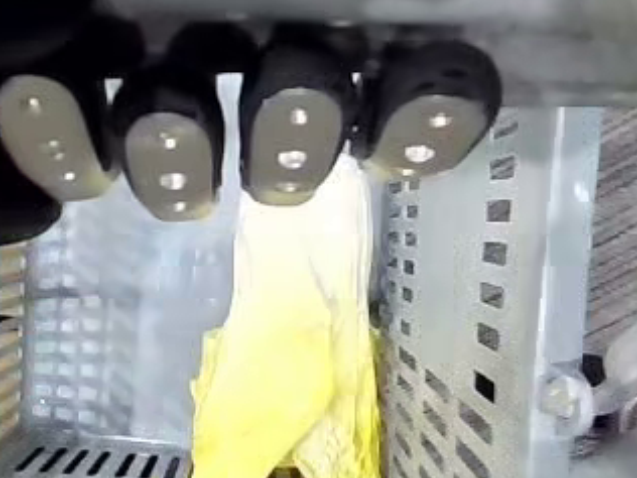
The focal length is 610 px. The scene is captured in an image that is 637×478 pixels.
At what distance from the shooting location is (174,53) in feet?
0.26

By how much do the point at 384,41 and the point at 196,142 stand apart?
0.03 metres

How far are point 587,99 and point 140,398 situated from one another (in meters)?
0.31

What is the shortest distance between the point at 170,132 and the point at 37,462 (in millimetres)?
294

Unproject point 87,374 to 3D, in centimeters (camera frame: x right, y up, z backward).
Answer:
(-13.7, -8.2, -34.6)

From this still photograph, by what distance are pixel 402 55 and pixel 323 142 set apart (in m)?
0.01

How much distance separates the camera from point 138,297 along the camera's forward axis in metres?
0.34

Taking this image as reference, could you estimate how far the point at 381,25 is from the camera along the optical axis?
7.8 cm

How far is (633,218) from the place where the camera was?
692 mm

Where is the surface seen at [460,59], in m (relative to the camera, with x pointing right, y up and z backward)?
(0.017, 0.022, -0.080)

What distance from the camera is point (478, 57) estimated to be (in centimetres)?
8.2

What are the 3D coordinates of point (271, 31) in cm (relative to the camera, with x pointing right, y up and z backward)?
(-0.6, 2.6, -7.7)

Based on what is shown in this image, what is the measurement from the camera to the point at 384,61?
0.272ft

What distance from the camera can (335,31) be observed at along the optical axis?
0.08 m

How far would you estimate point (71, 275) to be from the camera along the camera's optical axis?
340 millimetres

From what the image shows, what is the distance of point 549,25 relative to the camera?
82 mm

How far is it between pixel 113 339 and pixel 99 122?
293mm
